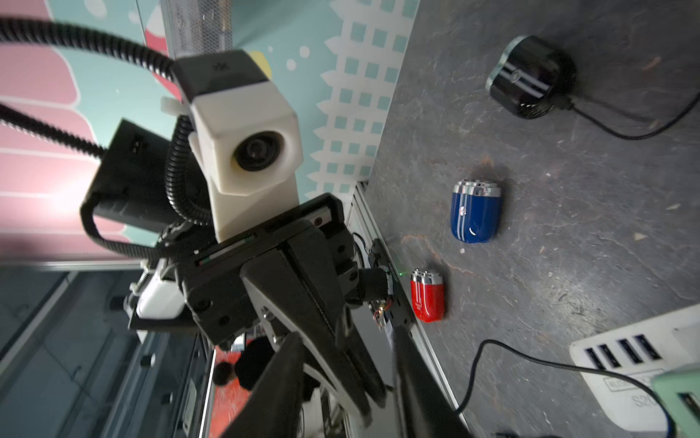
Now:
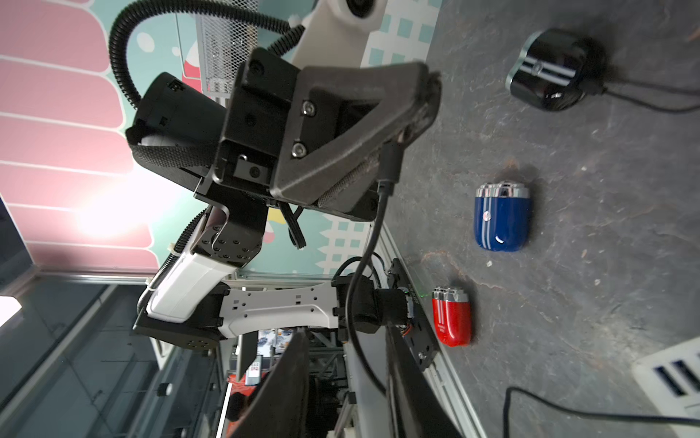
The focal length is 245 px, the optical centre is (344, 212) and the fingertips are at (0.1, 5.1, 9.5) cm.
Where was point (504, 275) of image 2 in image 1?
[475, 261]
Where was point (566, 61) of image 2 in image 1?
[541, 74]
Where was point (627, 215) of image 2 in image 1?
[579, 220]
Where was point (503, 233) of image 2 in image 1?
[476, 227]
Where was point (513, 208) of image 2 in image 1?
[486, 206]
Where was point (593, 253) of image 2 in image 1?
[549, 249]
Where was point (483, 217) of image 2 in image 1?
[459, 211]
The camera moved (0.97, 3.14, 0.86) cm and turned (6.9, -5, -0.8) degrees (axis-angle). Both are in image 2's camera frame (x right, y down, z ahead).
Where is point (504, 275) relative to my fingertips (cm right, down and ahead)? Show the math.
Match in image 1: (475, 261)
Lens distortion: small, but non-square pixels can throw off triangulation
Depth by eye ≈ 27.9 cm
Right of the camera ≈ 18.3 cm
Down from the camera ≈ 6.7 cm
Offset = (right, down, depth) − fingertips = (18.3, 6.7, 27.9) − (0.1, 5.1, 9.5) = (18.2, 1.6, 18.4) cm
Between the fingers? no
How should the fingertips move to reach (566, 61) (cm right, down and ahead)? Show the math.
Match in image 1: (541, 74)
Lens distortion: small
Corrected for the turn = (541, 74) rotated by (-6.9, 5, 0.8) degrees = (567, 105)
Shift in y = 105 − 61 = 44 px
Pixels from centre = 105 − 212 = -107 px
Depth = (focal length × move down − pixels from centre × move ahead) / shift = (245 × 3.14 − (-107) × 0.86) / 44 = (769.3 − (-92.02)) / 44 = 861.32 / 44 = 19.6 cm
Right of the camera ≈ 17.8 cm
Down from the camera ≈ -11.2 cm
Offset = (right, down, depth) − fingertips = (17.8, -11.2, 19.6) − (0.1, 5.1, 9.5) = (17.7, -16.3, 10.1) cm
Between the fingers? no
